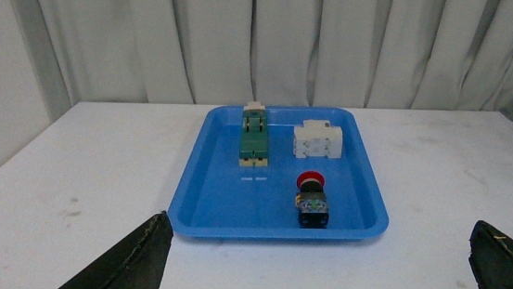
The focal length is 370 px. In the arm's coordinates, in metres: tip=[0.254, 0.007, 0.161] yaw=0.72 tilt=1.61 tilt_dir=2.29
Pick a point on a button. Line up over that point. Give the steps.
Button: at (310, 200)
Where the gripper would land: below the image
Gap right in the image ≈ 0.031 m
Gap up in the image ≈ 0.290 m
Image right, in the arm's axes = (cos(yaw), sin(yaw)) = (cos(0.72), sin(0.72)) = (0.752, 0.659)
Image up, in the arm's axes = (-sin(yaw), cos(yaw)) = (-0.659, 0.752)
Move = gap right × image right + gap up × image up = 0.031 × (0.752, 0.659) + 0.290 × (-0.659, 0.752) = (-0.168, 0.239) m
Goal = tip + move = (0.254, 0.007) + (-0.168, 0.239) = (0.086, 0.246) m
Length of the move = √((-0.168)² + 0.239²) = 0.292 m
Lined up before moving (within 0.02 m)? 0.292 ≥ 0.02, so no
